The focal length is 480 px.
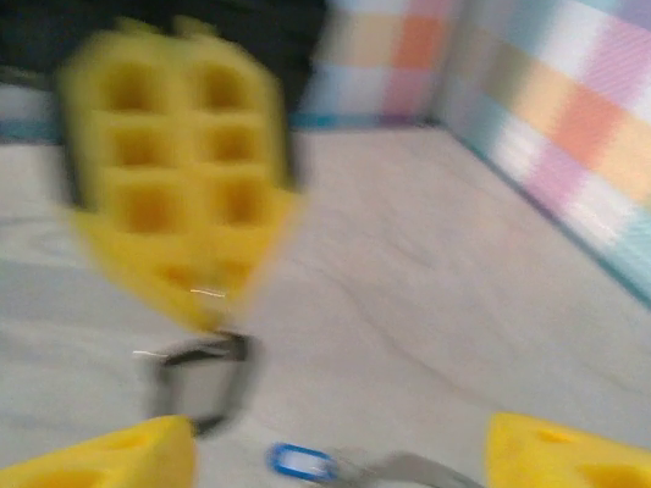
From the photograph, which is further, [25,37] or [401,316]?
[401,316]

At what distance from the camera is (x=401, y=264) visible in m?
0.554

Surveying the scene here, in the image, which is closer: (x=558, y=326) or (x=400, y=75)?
(x=558, y=326)

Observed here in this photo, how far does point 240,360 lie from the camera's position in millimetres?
104

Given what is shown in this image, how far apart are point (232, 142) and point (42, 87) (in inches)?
1.44

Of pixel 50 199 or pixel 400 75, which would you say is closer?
pixel 50 199

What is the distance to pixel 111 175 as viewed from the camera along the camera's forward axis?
0.093m

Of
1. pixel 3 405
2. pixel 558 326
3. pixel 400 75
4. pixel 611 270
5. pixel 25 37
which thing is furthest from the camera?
pixel 400 75

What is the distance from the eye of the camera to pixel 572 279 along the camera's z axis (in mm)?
588

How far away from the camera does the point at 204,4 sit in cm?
10.1

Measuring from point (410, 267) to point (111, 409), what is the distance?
1.107 feet

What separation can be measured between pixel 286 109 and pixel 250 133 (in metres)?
0.010

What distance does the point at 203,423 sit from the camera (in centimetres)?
11.1

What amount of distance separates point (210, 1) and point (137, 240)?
52mm

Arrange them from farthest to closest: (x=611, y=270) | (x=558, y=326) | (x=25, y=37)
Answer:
(x=611, y=270) > (x=558, y=326) > (x=25, y=37)

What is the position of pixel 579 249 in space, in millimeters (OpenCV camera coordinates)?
(345, 8, 643)

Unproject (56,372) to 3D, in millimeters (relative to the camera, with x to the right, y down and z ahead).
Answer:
(-213, 102, 377)

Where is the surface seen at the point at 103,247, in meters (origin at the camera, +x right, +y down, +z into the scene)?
(-0.043, 0.001, 0.094)

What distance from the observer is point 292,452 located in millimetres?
356

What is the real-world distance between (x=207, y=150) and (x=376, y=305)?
1.345 feet

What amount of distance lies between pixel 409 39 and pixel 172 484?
866 millimetres

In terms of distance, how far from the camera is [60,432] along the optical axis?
13.44 inches

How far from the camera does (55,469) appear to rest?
7.1 centimetres
